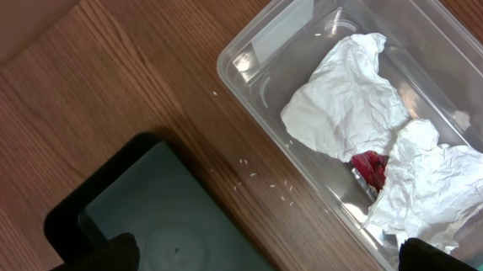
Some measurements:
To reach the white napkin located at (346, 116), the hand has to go right.
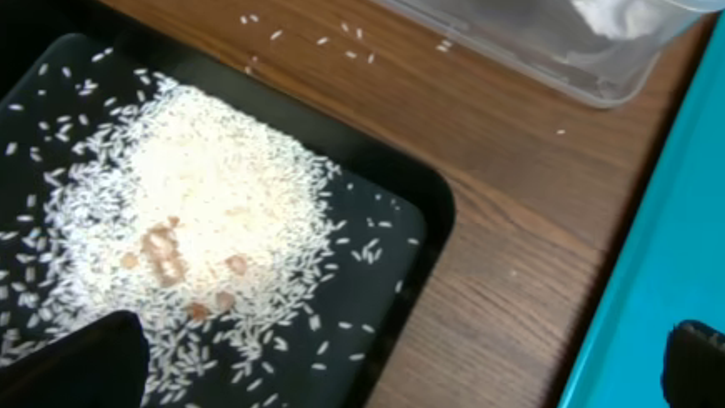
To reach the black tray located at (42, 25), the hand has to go left.
